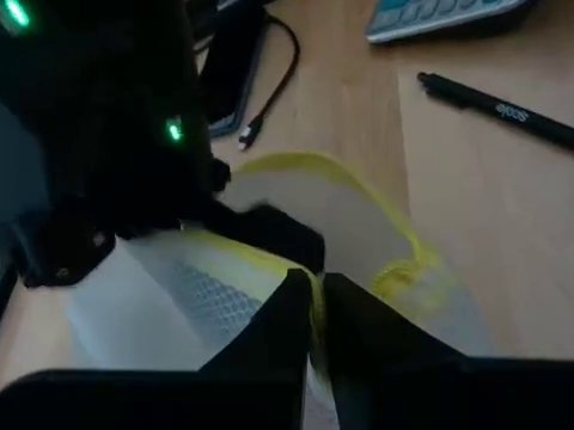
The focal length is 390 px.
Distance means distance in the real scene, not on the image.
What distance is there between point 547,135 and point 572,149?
14 millimetres

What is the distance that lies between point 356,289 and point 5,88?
9.6 centimetres

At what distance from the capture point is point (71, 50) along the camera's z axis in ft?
0.30

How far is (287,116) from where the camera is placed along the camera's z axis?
0.34m

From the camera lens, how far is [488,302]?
20.1cm

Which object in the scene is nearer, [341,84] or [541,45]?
[541,45]

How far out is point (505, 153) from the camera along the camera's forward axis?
23.2cm

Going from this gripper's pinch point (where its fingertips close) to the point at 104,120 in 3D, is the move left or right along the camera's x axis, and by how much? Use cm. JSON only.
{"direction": "left", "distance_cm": 5.8}

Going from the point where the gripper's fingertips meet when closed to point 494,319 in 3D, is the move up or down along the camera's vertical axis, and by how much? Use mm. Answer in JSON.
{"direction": "down", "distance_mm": 32}

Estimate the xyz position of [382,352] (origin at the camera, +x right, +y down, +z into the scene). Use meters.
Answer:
(0.015, 0.021, 0.060)

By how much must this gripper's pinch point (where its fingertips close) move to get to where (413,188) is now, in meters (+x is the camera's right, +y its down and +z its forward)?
(0.075, -0.037, 0.142)

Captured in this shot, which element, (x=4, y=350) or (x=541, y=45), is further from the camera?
(x=4, y=350)

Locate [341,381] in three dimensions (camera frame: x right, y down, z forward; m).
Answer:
(0.011, 0.034, 0.078)

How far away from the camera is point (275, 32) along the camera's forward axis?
1.376ft

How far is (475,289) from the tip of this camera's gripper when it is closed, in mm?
136

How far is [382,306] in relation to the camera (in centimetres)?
7.8

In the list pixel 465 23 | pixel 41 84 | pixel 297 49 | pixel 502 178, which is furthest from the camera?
pixel 297 49

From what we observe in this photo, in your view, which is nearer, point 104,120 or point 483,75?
point 104,120

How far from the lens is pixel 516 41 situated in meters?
0.26

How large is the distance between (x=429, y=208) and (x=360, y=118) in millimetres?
97

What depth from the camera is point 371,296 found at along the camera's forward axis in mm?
84

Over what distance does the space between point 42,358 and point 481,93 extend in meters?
0.45

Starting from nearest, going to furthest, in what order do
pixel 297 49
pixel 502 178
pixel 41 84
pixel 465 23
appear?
pixel 41 84
pixel 502 178
pixel 465 23
pixel 297 49

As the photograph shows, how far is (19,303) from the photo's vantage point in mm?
443

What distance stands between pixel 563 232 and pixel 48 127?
0.23 metres

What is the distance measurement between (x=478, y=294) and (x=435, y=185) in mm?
72

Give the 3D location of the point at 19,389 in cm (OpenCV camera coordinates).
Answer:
(-2.4, 1.6, 3.4)
